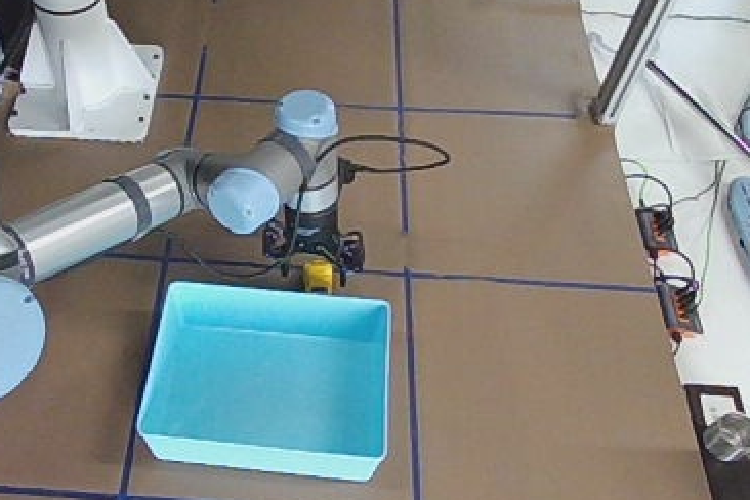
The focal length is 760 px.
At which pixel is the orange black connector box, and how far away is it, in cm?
(656, 224), 138.2 cm
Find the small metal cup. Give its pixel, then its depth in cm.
(732, 435), 109.1 cm
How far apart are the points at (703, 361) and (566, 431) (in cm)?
36.1
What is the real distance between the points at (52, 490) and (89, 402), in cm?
13.6
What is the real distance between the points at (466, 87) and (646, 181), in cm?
40.0
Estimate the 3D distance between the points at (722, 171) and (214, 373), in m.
1.122
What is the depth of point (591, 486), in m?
1.033
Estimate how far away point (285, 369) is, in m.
1.127
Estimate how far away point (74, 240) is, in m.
0.855
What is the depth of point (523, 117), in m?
1.446
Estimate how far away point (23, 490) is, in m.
1.030
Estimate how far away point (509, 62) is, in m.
1.554
